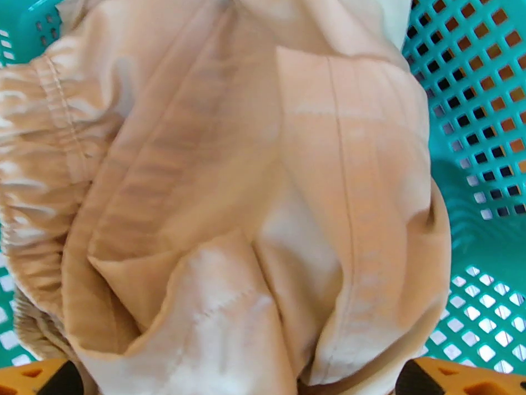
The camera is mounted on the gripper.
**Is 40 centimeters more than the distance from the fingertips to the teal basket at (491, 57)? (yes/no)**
Yes

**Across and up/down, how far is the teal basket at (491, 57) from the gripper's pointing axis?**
Right by 11.8 centimeters, up by 7.9 centimeters

